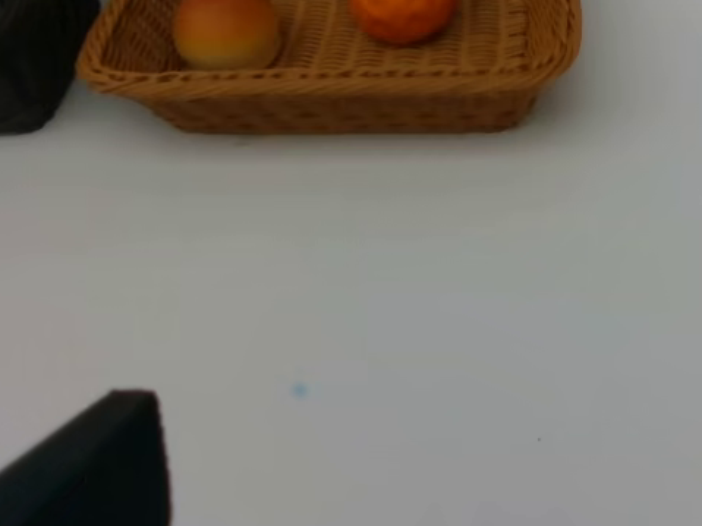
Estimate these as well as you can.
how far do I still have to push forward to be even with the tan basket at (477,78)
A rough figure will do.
38 cm.

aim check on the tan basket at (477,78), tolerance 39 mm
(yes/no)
No.

